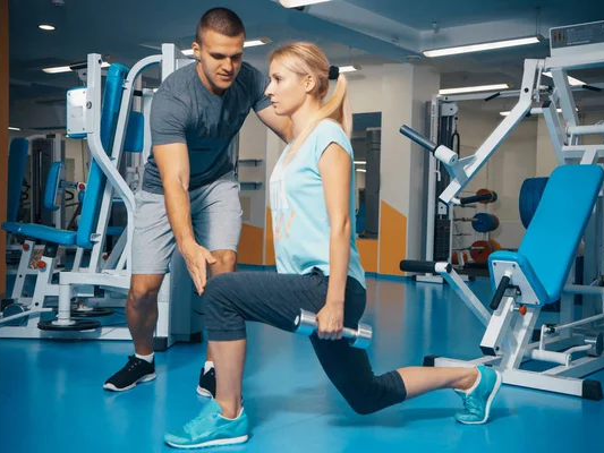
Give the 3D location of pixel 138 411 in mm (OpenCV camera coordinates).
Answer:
(-578, 657, 2298)

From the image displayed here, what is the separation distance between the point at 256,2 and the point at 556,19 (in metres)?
3.25

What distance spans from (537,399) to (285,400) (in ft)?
3.42

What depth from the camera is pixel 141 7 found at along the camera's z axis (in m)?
7.07

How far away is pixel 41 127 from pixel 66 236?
10.6 m

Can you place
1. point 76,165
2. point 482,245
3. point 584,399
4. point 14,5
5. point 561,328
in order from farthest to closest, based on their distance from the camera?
point 76,165 > point 482,245 > point 14,5 > point 561,328 > point 584,399

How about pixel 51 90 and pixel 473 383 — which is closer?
pixel 473 383

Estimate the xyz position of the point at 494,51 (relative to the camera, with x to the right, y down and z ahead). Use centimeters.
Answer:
(244, -222, 814)

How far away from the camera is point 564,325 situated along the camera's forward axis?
3.40 m

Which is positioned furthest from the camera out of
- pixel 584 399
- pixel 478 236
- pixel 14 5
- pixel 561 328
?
pixel 478 236

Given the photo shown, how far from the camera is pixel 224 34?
210 cm

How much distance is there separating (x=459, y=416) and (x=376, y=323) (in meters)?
2.19

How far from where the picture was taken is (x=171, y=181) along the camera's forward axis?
2024 millimetres

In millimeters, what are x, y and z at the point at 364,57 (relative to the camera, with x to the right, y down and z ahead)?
(842, -2288, 8697)

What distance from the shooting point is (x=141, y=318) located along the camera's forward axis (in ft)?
8.42

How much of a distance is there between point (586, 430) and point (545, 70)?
2.16 m

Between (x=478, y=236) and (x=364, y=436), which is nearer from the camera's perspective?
(x=364, y=436)

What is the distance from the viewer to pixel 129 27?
7951 millimetres

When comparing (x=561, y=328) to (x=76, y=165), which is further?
(x=76, y=165)

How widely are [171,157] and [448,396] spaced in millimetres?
1469

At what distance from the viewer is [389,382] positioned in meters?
1.98

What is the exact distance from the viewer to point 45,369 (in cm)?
292

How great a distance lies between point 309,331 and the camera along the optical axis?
165 cm
